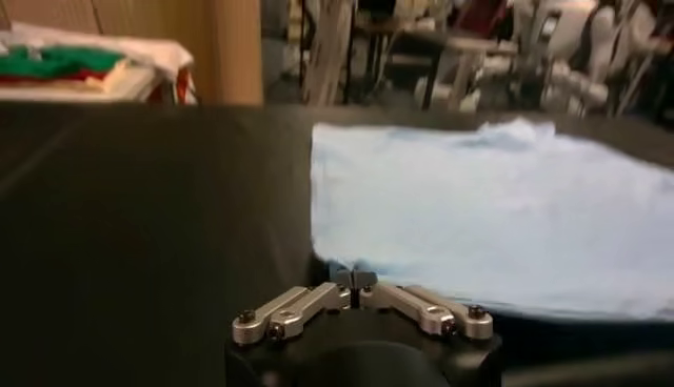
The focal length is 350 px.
In camera coordinates, pixel (333,158) has a depth of 51 centimetres.
A straight line from the shirt at (495,222) to pixel (360,65) would be 225 centimetres long.
The depth of pixel (409,52) is 389 centimetres.
The shirt at (495,222) sits 41 centimetres from the camera.
Measured from the camera, the closer of pixel (360,65) and pixel (628,98) is pixel (360,65).
The estimated depth of pixel (65,308) from the camera is 27 centimetres.
Relative to the camera, pixel (350,125) sits at a depth of 62 centimetres.
